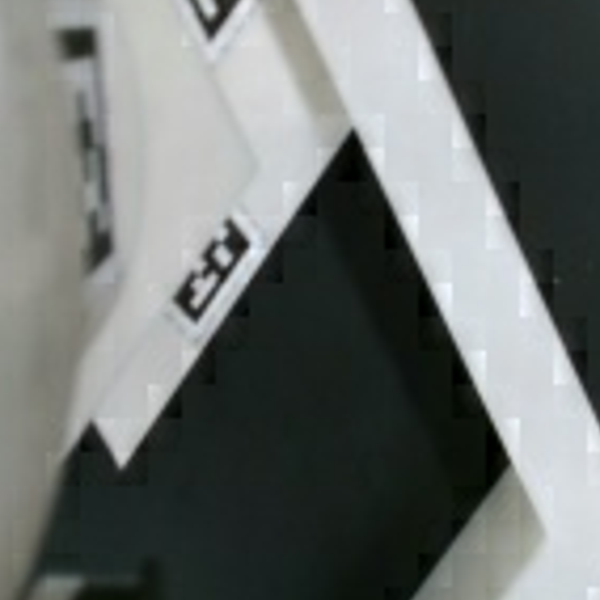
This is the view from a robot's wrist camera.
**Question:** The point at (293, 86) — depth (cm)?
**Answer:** Roughly 17.0 cm from the viewpoint.

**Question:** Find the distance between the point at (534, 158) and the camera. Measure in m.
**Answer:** About 0.185 m from the camera.

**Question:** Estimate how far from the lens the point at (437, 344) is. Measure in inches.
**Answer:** Around 7.6 in.

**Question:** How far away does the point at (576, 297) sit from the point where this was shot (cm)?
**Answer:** 19.0 cm.

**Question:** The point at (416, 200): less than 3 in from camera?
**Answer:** No.

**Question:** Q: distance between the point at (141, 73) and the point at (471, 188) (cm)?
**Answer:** It comes to 8.0 cm.

